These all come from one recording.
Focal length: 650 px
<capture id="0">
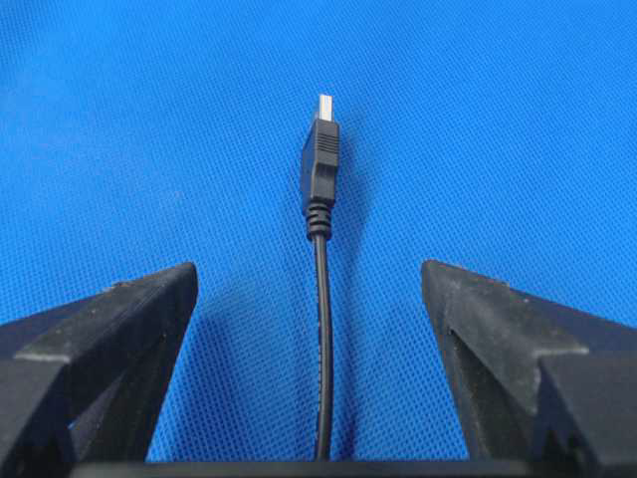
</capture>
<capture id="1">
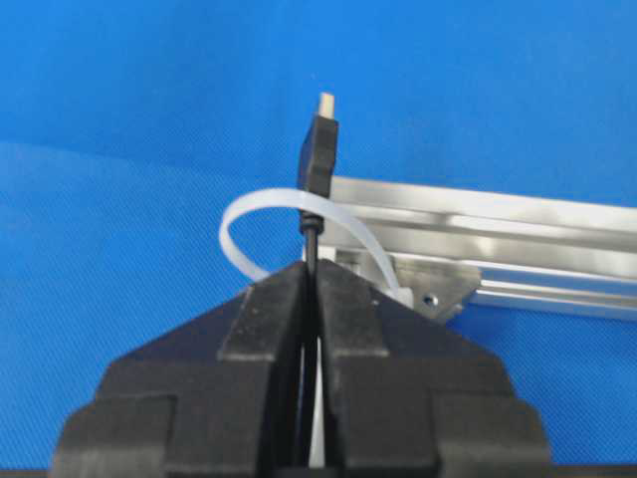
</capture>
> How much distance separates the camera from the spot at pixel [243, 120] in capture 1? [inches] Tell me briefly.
Approximately 9.9 in.
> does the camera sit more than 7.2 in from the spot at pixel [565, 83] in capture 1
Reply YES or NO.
YES
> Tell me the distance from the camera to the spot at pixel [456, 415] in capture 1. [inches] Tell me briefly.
3.1 in.
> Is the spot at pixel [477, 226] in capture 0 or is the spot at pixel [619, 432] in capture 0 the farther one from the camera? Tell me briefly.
I think the spot at pixel [477, 226] in capture 0.
